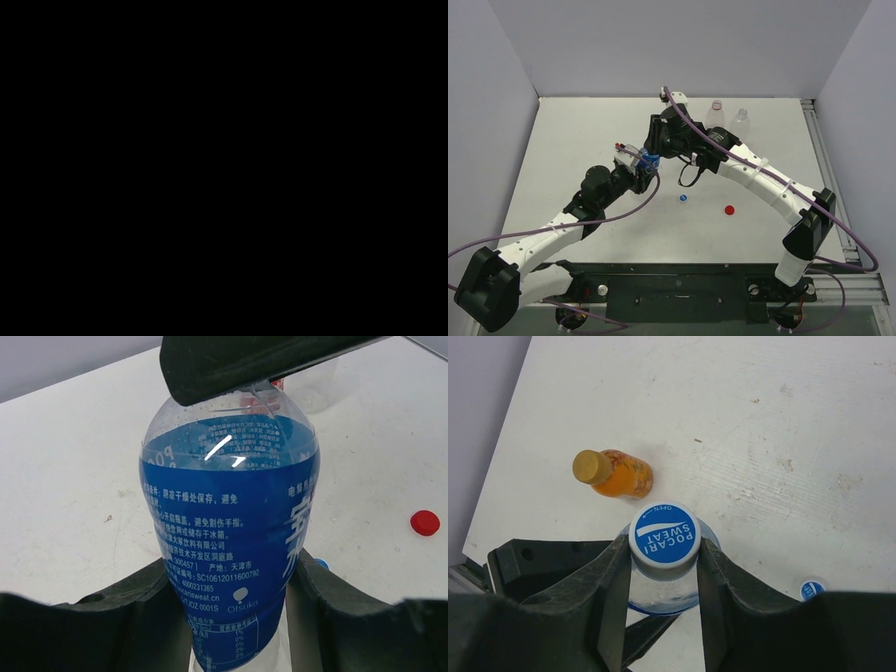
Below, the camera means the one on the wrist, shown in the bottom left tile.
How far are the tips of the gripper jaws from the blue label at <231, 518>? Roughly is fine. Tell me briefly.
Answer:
About 7 centimeters from the blue label at <231, 518>.
